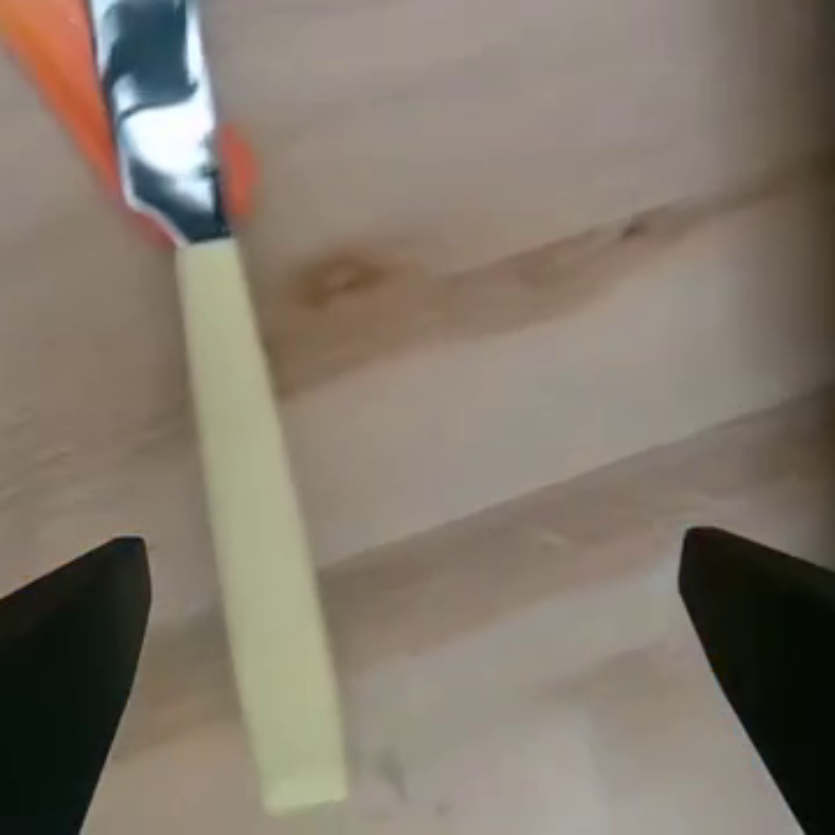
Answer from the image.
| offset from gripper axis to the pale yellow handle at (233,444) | 1.2 in left, 0.1 in up |
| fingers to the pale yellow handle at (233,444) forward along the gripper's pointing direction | 1.5 in |
